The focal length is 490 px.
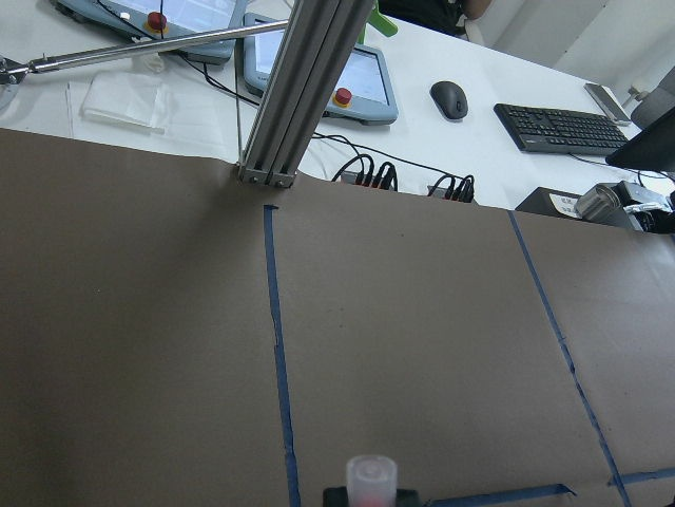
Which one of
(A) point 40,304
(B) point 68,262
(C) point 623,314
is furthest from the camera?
(C) point 623,314

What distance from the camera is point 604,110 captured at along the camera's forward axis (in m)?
1.389

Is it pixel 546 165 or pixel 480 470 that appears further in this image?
pixel 546 165

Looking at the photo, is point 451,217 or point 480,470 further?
point 451,217

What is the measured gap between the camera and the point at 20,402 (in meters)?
0.383

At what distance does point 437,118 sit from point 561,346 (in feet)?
1.869

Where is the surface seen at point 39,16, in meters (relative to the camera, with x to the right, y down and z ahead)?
(-0.463, -0.372, 0.755)

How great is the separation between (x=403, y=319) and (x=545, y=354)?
0.207 metres

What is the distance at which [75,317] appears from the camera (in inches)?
17.10

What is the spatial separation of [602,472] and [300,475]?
1.205 feet

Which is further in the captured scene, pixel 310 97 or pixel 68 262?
pixel 310 97

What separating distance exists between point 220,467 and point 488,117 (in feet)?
3.195

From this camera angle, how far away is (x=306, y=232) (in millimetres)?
591

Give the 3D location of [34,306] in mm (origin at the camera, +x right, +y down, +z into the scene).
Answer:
(-265, 44, 426)

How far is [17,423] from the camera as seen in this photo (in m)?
0.375

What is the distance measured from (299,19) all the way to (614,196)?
71.5cm

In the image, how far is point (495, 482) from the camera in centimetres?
50.5

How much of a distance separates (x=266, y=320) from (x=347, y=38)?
285 millimetres

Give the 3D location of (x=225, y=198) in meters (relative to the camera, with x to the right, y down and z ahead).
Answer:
(-0.131, -0.068, 0.572)

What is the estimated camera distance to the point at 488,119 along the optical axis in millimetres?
1118

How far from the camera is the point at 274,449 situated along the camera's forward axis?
438mm

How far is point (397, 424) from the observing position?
0.498 meters

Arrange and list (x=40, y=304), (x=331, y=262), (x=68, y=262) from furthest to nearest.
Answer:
(x=331, y=262) > (x=68, y=262) > (x=40, y=304)
